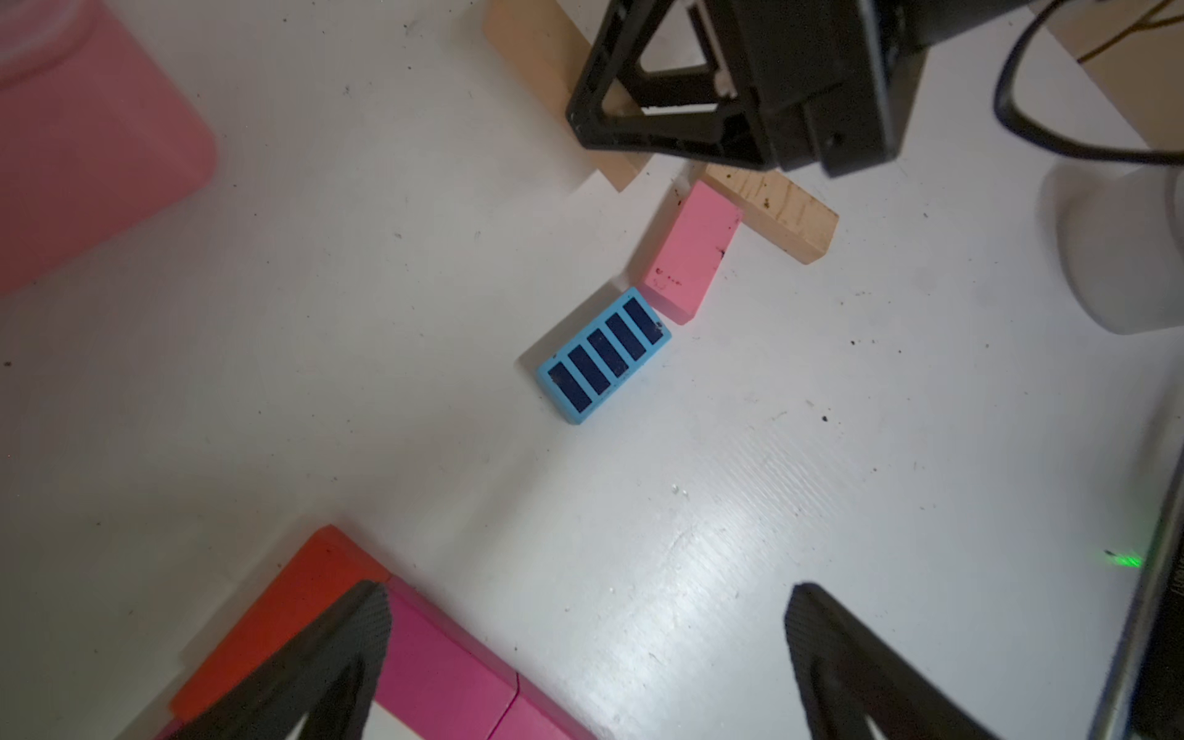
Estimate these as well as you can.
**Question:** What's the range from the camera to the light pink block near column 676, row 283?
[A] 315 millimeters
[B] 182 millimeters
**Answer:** [B] 182 millimeters

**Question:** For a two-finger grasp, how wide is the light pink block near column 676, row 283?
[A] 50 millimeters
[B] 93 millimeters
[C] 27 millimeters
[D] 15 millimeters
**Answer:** [C] 27 millimeters

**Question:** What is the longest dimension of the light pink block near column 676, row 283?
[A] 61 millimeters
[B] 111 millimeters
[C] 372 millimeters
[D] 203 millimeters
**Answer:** [A] 61 millimeters

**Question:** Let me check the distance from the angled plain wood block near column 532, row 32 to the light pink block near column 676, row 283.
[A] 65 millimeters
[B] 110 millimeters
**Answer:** [B] 110 millimeters

